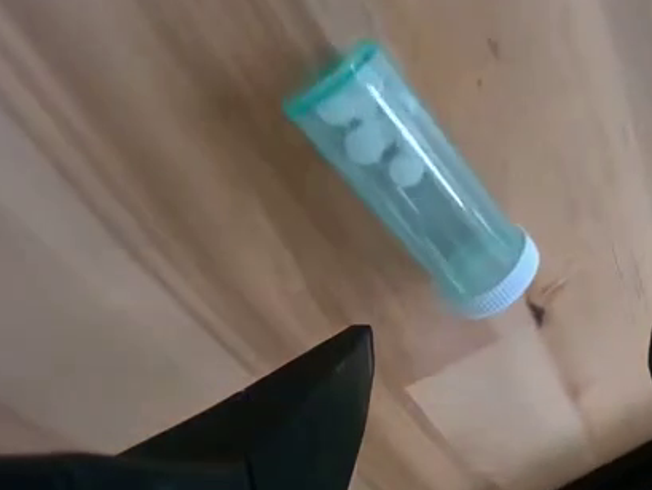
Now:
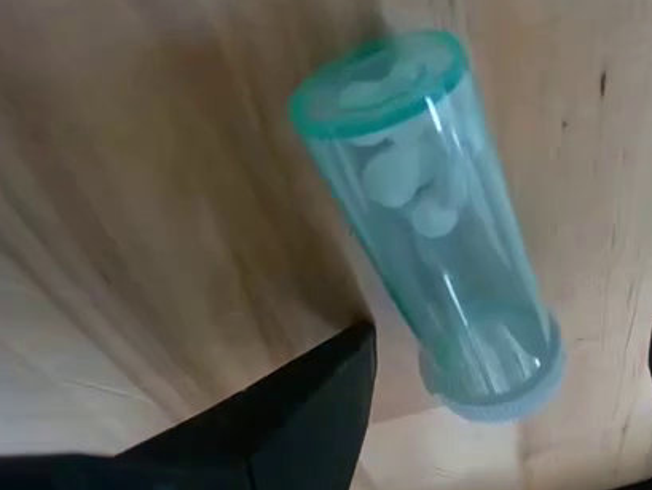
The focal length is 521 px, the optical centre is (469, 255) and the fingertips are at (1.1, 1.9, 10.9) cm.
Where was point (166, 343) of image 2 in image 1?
[255, 317]
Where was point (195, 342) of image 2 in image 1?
[274, 318]
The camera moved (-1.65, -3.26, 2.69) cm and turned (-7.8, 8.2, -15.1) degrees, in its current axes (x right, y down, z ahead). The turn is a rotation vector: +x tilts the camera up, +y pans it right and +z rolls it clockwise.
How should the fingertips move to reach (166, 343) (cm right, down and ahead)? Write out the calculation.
In image 1: (255, 317)
Lens distortion: small
With the camera's turn undone = (255, 317) rotated by (7.8, -8.2, 15.1) degrees = (162, 176)
Shift in y = 176 - 343 = -167 px
Pixels from centre = 176 - 255 = -79 px
Depth = (focal length * move down - pixels from centre * move ahead) / shift = (521 * (-3.26) - (-79) * 2.69) / (-167) = (-1698.46 - (-212.51)) / (-167) = -1485.95 / (-167) = 8.9 cm
Right of the camera = (x - centre x) * depth / focal length = (166 - 469) * 8.9 / 521 = -5.2 cm
Down from the camera = (y - centre y) * depth / focal length = (343 - 255) * 8.9 / 521 = 1.5 cm
From the fingertips = (right, down, depth) - fingertips = (-5.2, 1.5, 8.9) - (1.1, 1.9, 10.9) = (-6.3, -0.4, -2.0) cm
If I closed now, would that point be between the fingertips? no
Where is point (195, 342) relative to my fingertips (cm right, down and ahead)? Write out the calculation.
In image 1: (274, 318)
Lens distortion: small
With the camera's turn undone = (274, 318) rotated by (7.8, -8.2, 15.1) degrees = (183, 183)
Shift in y = 183 - 342 = -159 px
Pixels from centre = 183 - 255 = -72 px
Depth = (focal length * move down - pixels from centre * move ahead) / shift = (521 * (-3.26) - (-72) * 2.69) / (-159) = (-1698.46 - (-193.68)) / (-159) = -1504.78 / (-159) = 9.5 cm
Right of the camera = (x - centre x) * depth / focal length = (195 - 469) * 9.5 / 521 = -5.0 cm
Down from the camera = (y - centre y) * depth / focal length = (342 - 255) * 9.5 / 521 = 1.6 cm
From the fingertips = (right, down, depth) - fingertips = (-5.0, 1.6, 9.5) - (1.1, 1.9, 10.9) = (-6.1, -0.3, -1.4) cm
If I closed now, would that point be between the fingertips? no
